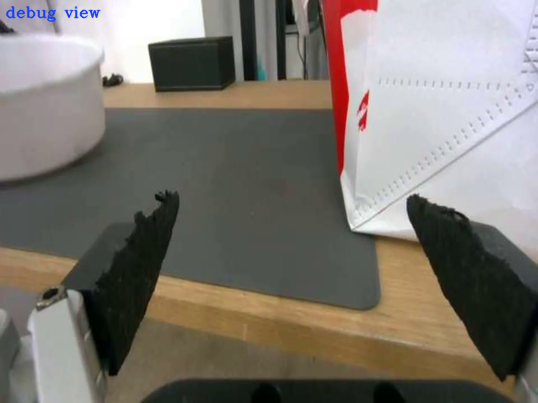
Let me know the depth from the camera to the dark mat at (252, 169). Approx. 36.2 centimeters
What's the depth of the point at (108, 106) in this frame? Approx. 67.6 centimeters
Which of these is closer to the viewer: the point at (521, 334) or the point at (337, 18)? The point at (521, 334)
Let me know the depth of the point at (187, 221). Approx. 28.2 centimeters
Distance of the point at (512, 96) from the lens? Approx. 17.1 centimeters
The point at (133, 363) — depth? Approx. 112.8 centimeters
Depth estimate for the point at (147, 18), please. Approx. 83.0 centimeters
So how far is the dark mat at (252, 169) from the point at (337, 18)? Approx. 17.6 centimeters
